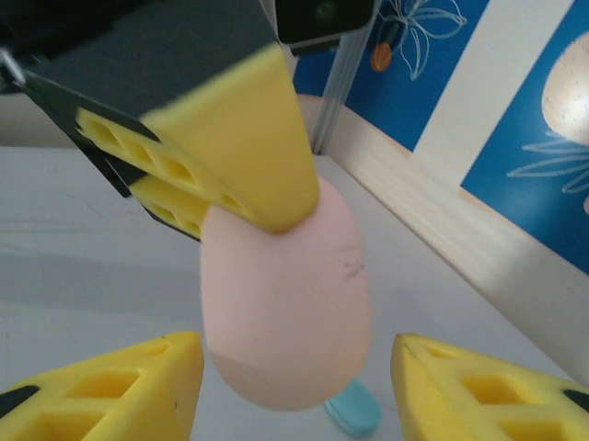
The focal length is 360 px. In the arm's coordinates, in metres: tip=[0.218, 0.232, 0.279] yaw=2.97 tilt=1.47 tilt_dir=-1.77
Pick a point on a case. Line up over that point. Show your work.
Case: at (284, 312)
Going straight down, the gripper lands at: (297, 349)
Gap right in the image ≈ -0.008 m
Gap up in the image ≈ -0.004 m
Image right, in the arm's axes = (cos(yaw), sin(yaw)) = (cos(2.97), sin(2.97)) = (-0.985, 0.171)
Image up, in the arm's axes = (-sin(yaw), cos(yaw)) = (-0.171, -0.985)
Move = gap right · image right + gap up · image up = -0.008 · (-0.985, 0.171) + (-0.004) · (-0.171, -0.985) = (0.009, 0.003) m
New position = tip + move = (0.218, 0.232) + (0.009, 0.003) = (0.227, 0.235) m
Distance to move = √(0.009² + 0.003²) = 0.009 m
Lined up to begin with (within 0.02 m)? 0.009 < 0.02, so yes
